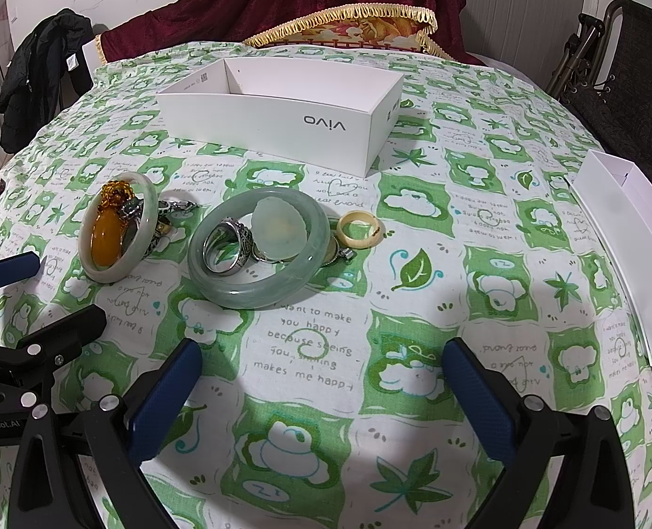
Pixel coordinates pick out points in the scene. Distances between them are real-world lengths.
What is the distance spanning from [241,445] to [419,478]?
6.7 cm

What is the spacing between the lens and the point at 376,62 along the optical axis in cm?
32.6

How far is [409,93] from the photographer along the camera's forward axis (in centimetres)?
25.9

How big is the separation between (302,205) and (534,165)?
0.683ft

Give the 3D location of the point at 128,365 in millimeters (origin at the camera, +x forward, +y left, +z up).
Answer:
(102, 89, -46)

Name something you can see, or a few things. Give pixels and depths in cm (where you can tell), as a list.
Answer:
- pale jade bangle (103, 271)
- black jacket (42, 72)
- green jade bangle (248, 294)
- silver ring (225, 248)
- open white vivo box (276, 119): 16.4 cm
- cream ring (359, 230)

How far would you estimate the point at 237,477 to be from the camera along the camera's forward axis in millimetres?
80

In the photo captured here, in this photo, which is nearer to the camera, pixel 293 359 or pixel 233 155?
pixel 293 359

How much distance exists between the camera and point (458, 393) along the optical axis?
0.296 feet

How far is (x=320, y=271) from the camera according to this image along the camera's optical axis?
0.135 meters

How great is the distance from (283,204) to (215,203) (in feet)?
0.155

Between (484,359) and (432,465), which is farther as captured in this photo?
(484,359)

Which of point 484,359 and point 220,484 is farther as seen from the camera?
point 484,359

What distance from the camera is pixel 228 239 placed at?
0.475ft

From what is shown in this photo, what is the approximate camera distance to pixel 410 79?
289 mm

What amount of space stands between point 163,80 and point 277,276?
1.426 feet

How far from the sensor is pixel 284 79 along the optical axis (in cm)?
22.9

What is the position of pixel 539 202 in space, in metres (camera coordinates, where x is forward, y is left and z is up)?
(0.165, -0.156, 0.045)
